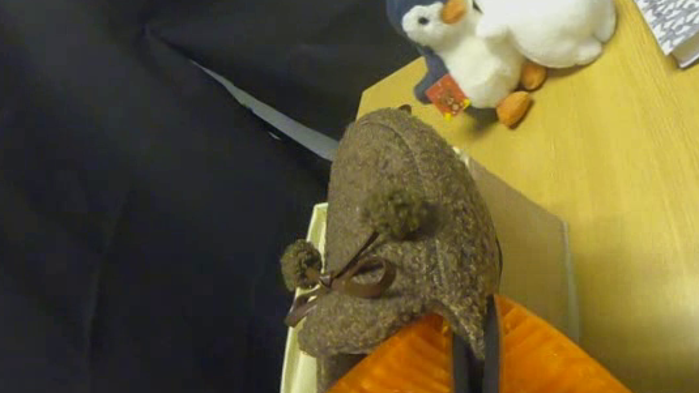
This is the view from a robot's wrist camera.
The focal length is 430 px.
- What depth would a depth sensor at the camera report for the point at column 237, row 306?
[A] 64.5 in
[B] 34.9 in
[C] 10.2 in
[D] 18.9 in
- B
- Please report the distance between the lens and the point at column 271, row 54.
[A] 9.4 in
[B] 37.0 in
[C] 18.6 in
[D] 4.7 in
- B
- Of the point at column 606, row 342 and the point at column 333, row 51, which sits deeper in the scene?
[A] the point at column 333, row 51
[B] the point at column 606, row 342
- A
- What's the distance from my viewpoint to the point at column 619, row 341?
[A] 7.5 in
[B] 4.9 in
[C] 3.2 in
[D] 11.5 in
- D
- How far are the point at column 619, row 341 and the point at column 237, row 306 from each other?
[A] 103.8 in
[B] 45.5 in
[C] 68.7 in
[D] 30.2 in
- D
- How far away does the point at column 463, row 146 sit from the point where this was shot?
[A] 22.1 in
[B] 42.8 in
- A
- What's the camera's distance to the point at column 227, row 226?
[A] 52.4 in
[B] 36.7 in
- B
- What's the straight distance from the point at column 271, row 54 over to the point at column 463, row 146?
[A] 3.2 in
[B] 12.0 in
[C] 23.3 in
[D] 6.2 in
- C
